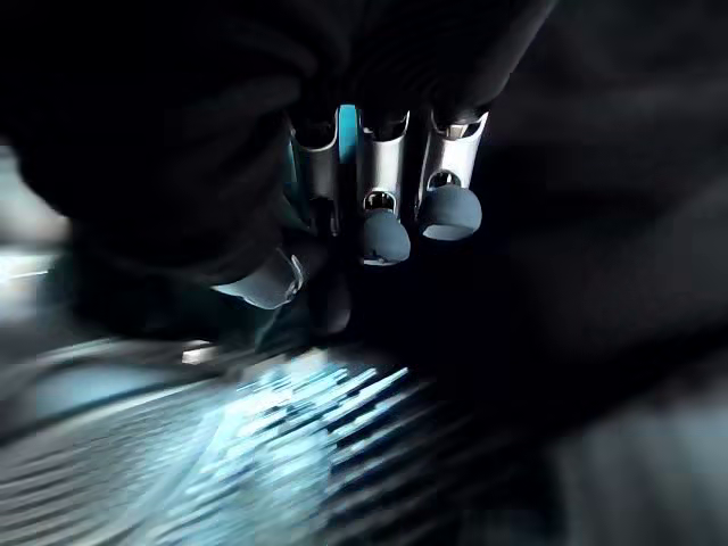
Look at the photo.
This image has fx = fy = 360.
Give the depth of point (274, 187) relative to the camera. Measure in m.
~0.070 m

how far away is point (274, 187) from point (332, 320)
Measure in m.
~0.055 m

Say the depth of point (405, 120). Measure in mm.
~85 mm

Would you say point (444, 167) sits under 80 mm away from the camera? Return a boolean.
false

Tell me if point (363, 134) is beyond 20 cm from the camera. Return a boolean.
false

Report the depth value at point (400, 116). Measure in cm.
~8.4 cm

